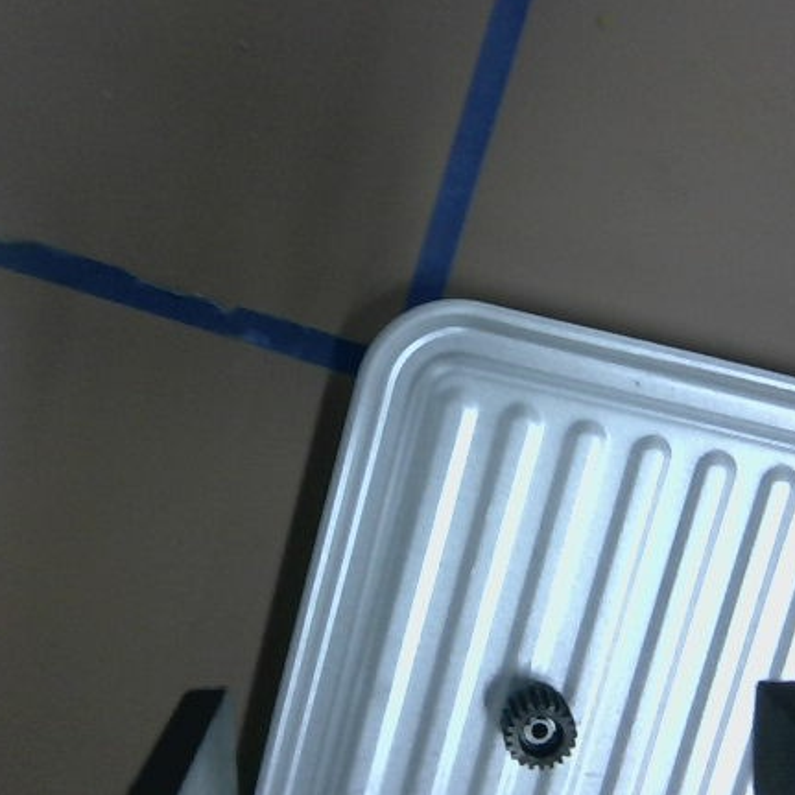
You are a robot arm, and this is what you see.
<question>Tell me how wide the small black bearing gear is. Use millimetres. Digits only.</question>
<answer>20</answer>
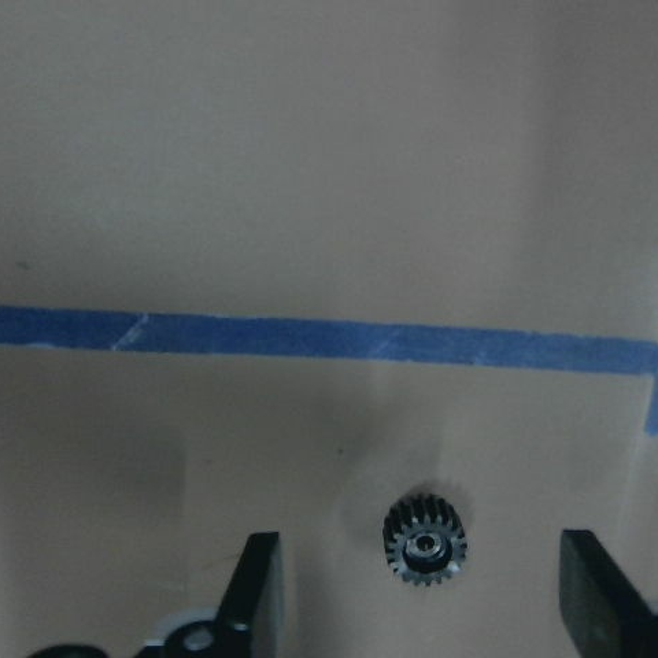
<question>Tell me how wide the bearing gear is. Use millimetres. Digits only.</question>
<answer>23</answer>
